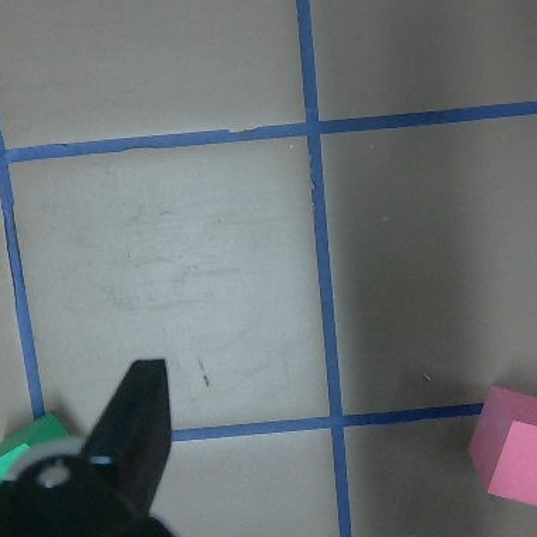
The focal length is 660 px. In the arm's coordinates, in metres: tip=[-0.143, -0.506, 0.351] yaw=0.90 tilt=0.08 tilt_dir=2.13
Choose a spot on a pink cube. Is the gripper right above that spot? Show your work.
Pink cube: at (525, 465)
Where the gripper would land: (332, 200)
Gap right in the image ≈ 0.138 m
Gap up in the image ≈ -0.193 m
Image right, in the arm's axes = (cos(yaw), sin(yaw)) = (cos(0.90), sin(0.90)) = (0.622, 0.783)
Image up, in the arm's axes = (-sin(yaw), cos(yaw)) = (-0.783, 0.622)
Move = gap right · image right + gap up · image up = 0.138 · (0.622, 0.783) + (-0.193) · (-0.783, 0.622) = (0.237, -0.012) m
New position = tip + move = (-0.143, -0.506) + (0.237, -0.012) = (0.094, -0.518) m
Distance to move = √(0.237² + (-0.012)²) = 0.237 m
Lined up (within 0.02 m)? 0.237 ≥ 0.02, so no
